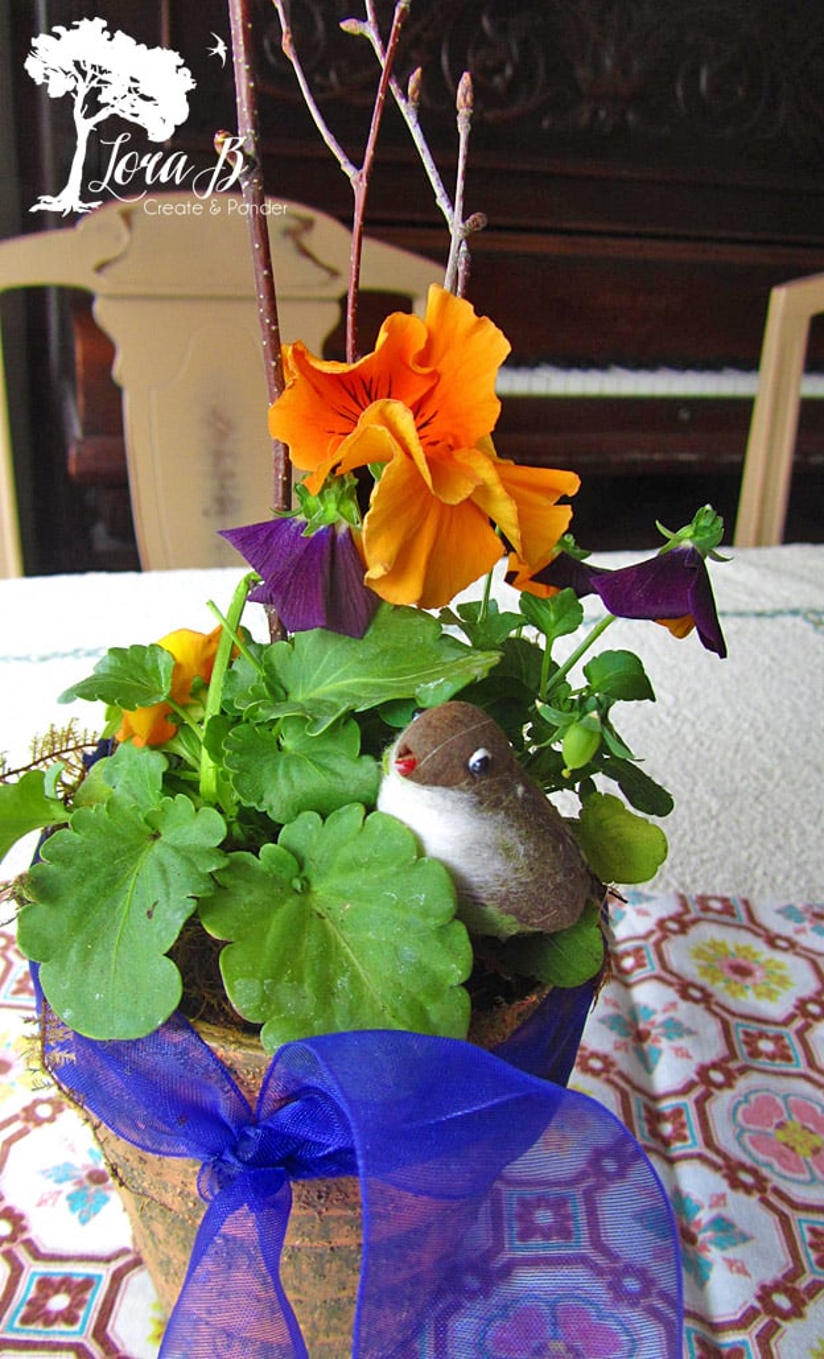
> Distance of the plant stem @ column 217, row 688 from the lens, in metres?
approx. 0.373 metres
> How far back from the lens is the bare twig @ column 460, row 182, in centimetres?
approx. 37.2 centimetres
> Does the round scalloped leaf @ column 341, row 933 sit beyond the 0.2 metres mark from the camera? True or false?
true
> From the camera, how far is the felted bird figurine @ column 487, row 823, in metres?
approx. 0.329 metres
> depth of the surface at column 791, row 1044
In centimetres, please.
approx. 49.5 centimetres
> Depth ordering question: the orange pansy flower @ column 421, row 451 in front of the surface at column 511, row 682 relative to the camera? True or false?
true
